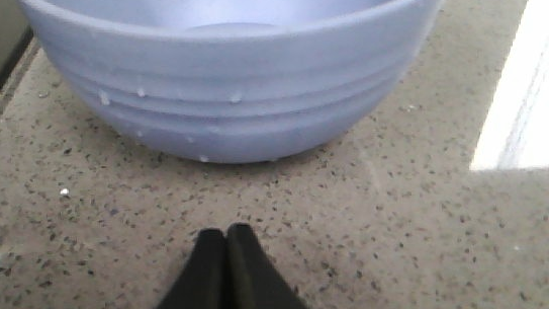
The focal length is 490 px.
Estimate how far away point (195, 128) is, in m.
0.139
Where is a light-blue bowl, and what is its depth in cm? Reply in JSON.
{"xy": [170, 57], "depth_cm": 12.0}
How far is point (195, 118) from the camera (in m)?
0.136
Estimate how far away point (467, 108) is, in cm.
21.2
